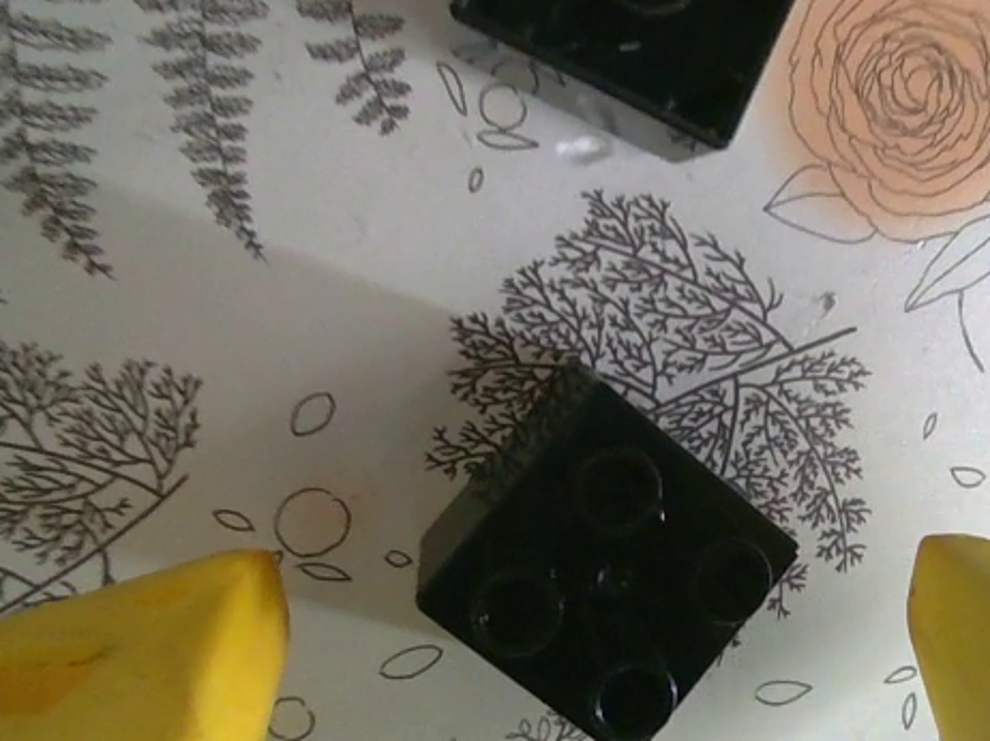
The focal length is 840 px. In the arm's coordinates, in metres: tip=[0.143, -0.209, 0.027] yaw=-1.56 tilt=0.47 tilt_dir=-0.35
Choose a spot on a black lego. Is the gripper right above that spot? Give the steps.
Black lego: pixel (596, 562)
Going straight down, the gripper lands at: (597, 585)
Gap right in the picture ≈ -0.001 m
Gap up in the picture ≈ 0.004 m
Picture right, in the arm's axes = (cos(yaw), sin(yaw)) = (cos(-1.56), sin(-1.56)) = (0.011, -1.000)
Picture up, in the arm's axes = (-sin(yaw), cos(yaw)) = (1.000, 0.011)
Move = gap right * picture right + gap up * picture up = -0.001 * (0.011, -1.000) + 0.004 * (1.000, 0.011) = (0.004, 0.001) m
Goal = tip + move = (0.143, -0.209) + (0.004, 0.001) = (0.147, -0.208) m
Length of the move = sqrt(0.004^2 + 0.001^2) = 0.004 m
Lined up (within 0.02 m)? 0.004 < 0.02, so yes
